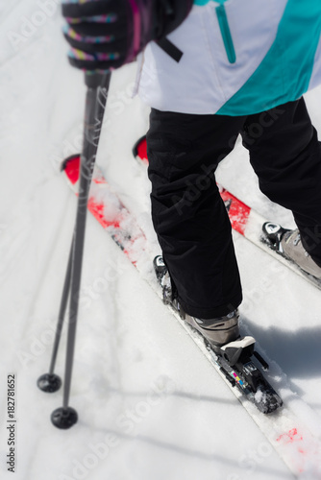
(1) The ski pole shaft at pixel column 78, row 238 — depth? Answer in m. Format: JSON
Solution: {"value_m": 1.72}
